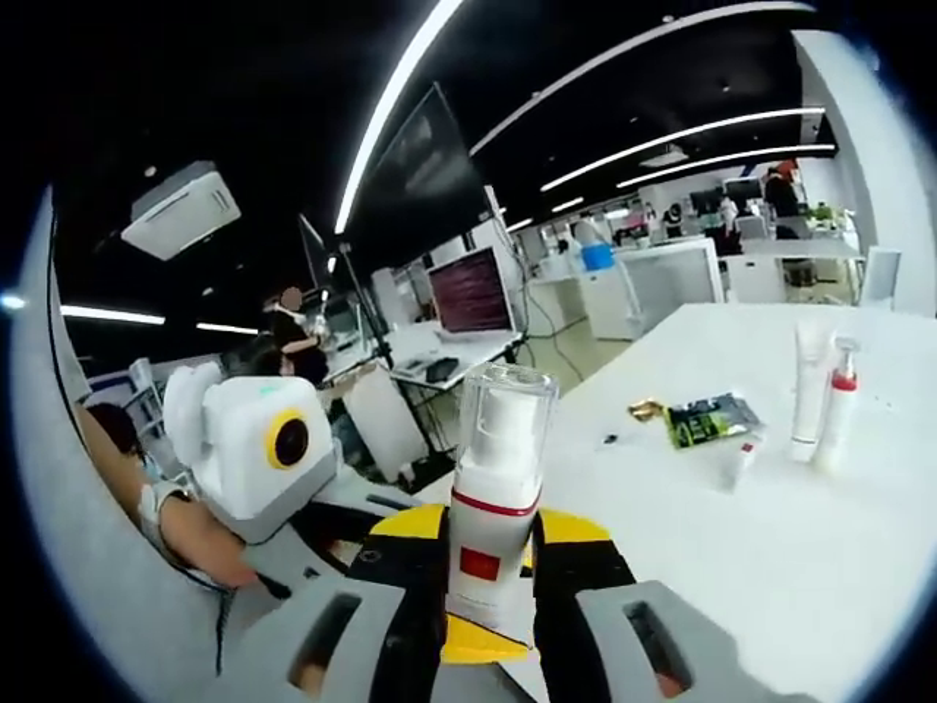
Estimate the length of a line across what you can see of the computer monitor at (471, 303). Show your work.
Physical size ≈ 21.2 cm
Opposite edges: (459, 258), (478, 330)
Apparent size = √((478 - 459)² + (330 - 258)²) = 74 px
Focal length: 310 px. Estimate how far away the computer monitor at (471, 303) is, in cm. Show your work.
Distance = focal length · physical size / apparent size = 310 · 21.2 / 74 = 88.8 cm
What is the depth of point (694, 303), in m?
1.047
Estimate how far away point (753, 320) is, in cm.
65.2
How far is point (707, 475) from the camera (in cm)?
31.3
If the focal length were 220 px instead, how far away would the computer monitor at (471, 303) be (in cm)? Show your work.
Distance = focal length · physical size / apparent size = 220 · 21.2 / 74 = 63.0 cm
